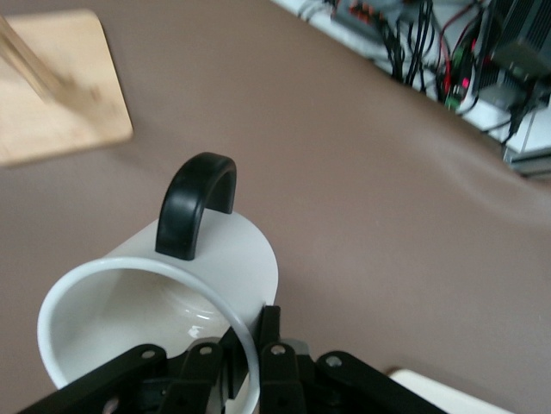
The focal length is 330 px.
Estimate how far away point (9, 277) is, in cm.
38.9
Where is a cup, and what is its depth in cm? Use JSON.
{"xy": [184, 280], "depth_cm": 12.6}
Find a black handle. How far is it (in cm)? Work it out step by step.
Location: (203, 183)
Edges: (184, 258), (210, 153)
Size in pixels = √((210 − 184)² + (258 − 153)²) = 108 px
True size ≈ 4.6 cm
Depth = focal length × true size / size in pixels = 330 × 4.6 / 108 = 14.1 cm
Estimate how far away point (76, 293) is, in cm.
14.7
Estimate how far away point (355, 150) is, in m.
0.52
